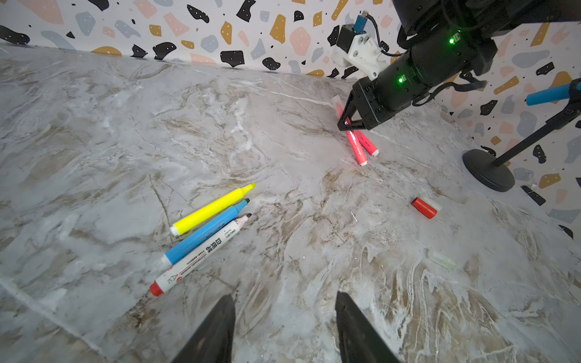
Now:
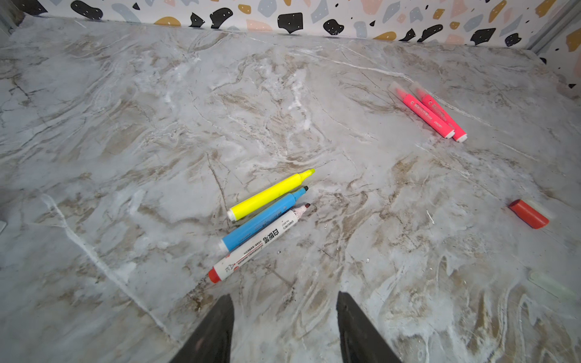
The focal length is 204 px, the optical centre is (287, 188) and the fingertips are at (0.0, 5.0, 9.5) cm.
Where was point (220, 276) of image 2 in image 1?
[162, 288]
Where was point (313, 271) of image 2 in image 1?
[255, 273]
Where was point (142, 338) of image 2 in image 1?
out of view
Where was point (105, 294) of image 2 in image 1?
[26, 327]
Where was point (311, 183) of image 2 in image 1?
[252, 195]
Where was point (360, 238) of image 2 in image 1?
[297, 239]
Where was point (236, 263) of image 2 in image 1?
[178, 274]
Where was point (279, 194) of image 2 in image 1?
[222, 207]
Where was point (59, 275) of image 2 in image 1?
out of view
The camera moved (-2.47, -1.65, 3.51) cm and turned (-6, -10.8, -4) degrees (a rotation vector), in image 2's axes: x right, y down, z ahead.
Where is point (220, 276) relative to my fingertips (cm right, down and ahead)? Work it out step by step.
Same point in image 1: (162, 288)
Lens distortion: small
Corrected for the turn = (162, 288) rotated by (6, 10.8, 4) degrees = (209, 249)
Shift in y = 249 − 276 = -27 px
Pixels from centre = 249 − 188 = 61 px
Depth = (focal length × move down − pixels from centre × move ahead) / shift = (204 × (-1.65) − 61 × 3.51) / (-27) = (-336.6 − 214.11) / (-27) = -550.71 / (-27) = 20.4 cm
Right of the camera ≈ -6.7 cm
Down from the camera ≈ 8.2 cm
Offset = (right, down, depth) − fingertips = (-6.7, 8.2, 20.4) − (0.0, 5.0, 9.5) = (-6.7, 3.2, 10.9) cm
Between the fingers? no
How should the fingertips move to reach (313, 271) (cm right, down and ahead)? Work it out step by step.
Same point in image 1: (255, 273)
Lens distortion: small
Corrected for the turn = (255, 273) rotated by (6, 10.8, 4) degrees = (289, 247)
Shift in x = 289 − 313 = -24 px
Pixels from centre = 289 − 287 = 2 px
Depth = (focal length × move right − pixels from centre × move ahead) / shift = (204 × (-2.47) − 2 × 3.51) / (-24) = (-503.88 − 7.02) / (-24) = -510.9 / (-24) = 21.3 cm
Right of the camera ≈ 2.7 cm
Down from the camera ≈ 8.1 cm
Offset = (right, down, depth) − fingertips = (2.7, 8.1, 21.3) − (0.0, 5.0, 9.5) = (2.7, 3.1, 11.8) cm
Between the fingers? no
